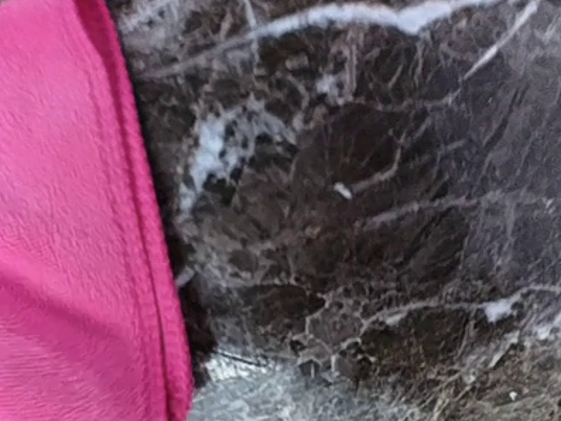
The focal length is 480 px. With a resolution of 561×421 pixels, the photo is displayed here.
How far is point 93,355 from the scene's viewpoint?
0.446 ft

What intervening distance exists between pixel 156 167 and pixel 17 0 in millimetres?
67

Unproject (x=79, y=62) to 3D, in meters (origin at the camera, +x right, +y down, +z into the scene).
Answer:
(-0.054, -0.041, 0.121)

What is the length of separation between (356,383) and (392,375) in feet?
0.04

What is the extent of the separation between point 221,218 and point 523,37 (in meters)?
0.10

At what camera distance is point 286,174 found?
0.13 metres

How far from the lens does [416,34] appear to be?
12.1 centimetres

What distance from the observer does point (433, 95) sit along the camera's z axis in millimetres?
123

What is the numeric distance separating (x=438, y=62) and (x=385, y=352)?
0.269 ft

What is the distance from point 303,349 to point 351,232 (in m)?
0.04

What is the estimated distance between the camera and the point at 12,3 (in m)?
0.12

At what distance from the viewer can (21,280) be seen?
0.433 feet

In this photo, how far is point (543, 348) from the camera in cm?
13.3

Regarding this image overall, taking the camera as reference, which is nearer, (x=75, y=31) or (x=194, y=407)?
(x=75, y=31)

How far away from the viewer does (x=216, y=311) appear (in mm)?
136

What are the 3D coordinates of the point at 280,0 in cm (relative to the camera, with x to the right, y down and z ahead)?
(0.1, -5.6, 12.1)

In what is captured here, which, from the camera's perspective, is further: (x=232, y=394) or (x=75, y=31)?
(x=232, y=394)

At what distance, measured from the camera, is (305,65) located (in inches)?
4.88

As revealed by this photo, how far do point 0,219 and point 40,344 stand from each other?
4.2 centimetres

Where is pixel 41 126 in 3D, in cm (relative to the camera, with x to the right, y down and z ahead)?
(-6.7, -2.4, 12.4)
